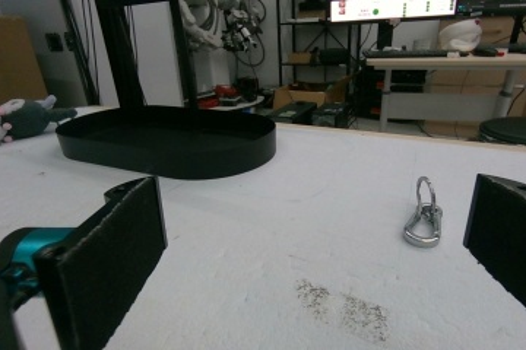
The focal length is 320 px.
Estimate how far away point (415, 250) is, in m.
0.209
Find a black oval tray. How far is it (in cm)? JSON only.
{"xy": [167, 137], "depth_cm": 44.4}
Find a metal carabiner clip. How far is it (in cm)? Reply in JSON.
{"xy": [424, 215], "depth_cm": 24.0}
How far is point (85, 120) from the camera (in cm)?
45.4
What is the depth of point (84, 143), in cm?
35.7
